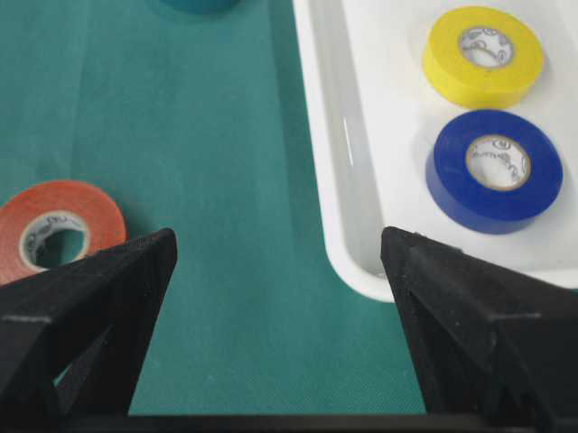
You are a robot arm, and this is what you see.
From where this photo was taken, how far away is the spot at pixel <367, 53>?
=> The spot at pixel <367, 53> sits about 39.3 cm away.
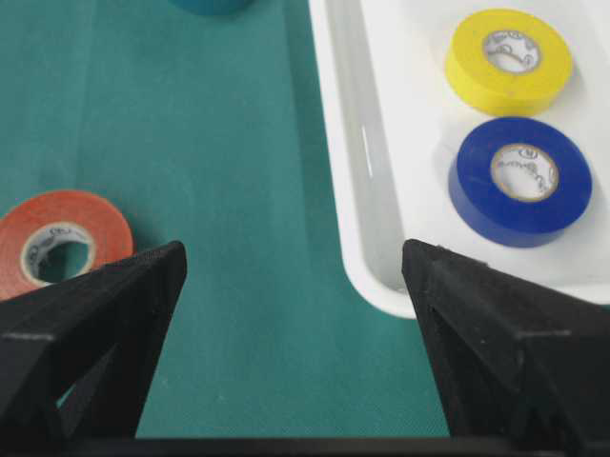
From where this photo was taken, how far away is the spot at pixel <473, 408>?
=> The spot at pixel <473, 408> sits about 11.8 cm away.
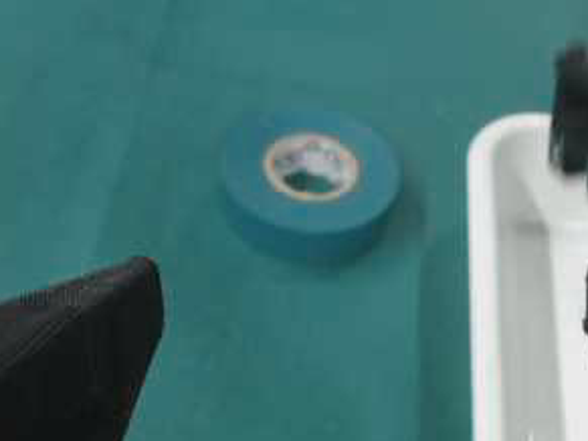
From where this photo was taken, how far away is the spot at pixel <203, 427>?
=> The spot at pixel <203, 427> sits about 44.4 cm away.
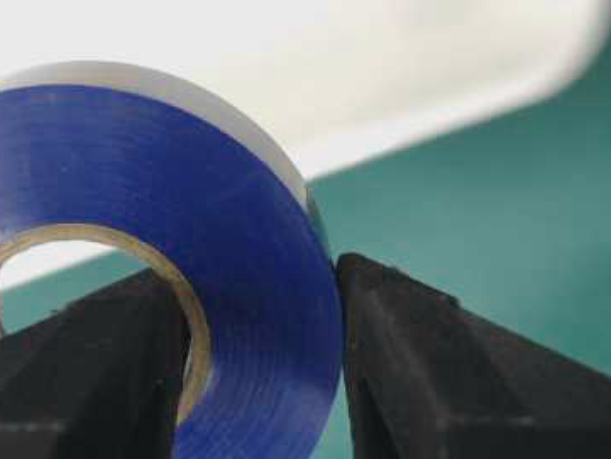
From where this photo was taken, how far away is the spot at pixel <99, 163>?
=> The spot at pixel <99, 163> sits about 13.8 cm away.
